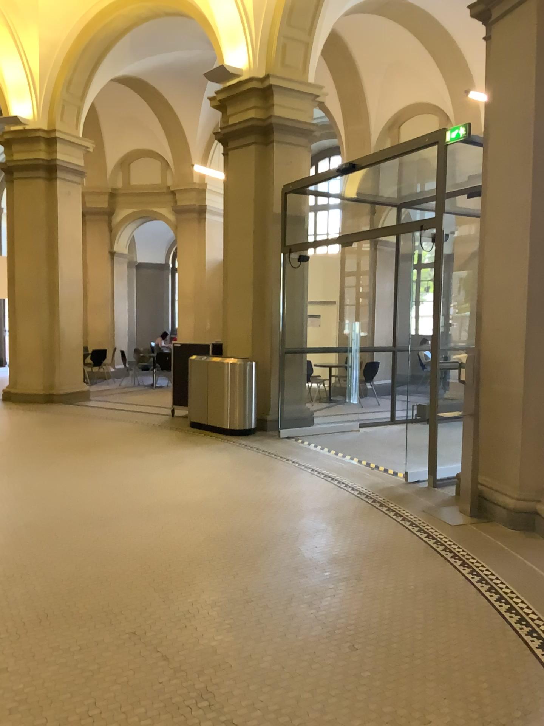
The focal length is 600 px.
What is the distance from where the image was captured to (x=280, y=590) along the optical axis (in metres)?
3.41

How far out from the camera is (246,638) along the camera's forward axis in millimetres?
2895

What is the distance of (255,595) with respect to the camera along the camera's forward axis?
3.33 m

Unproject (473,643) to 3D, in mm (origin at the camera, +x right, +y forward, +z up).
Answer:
(968, 2891, -1380)

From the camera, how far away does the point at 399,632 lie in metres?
2.98

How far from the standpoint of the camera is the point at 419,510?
483 cm

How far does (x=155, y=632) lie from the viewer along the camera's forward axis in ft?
9.64

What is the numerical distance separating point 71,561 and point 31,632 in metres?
0.82

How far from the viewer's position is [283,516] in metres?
4.65

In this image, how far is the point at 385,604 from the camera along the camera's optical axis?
327cm

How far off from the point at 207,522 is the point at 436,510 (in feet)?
6.01

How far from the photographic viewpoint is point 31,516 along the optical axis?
4523 mm

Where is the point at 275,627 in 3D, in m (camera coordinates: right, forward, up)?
(0.02, 3.00, -1.35)

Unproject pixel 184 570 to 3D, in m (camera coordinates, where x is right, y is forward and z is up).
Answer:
(-0.52, 3.65, -1.30)
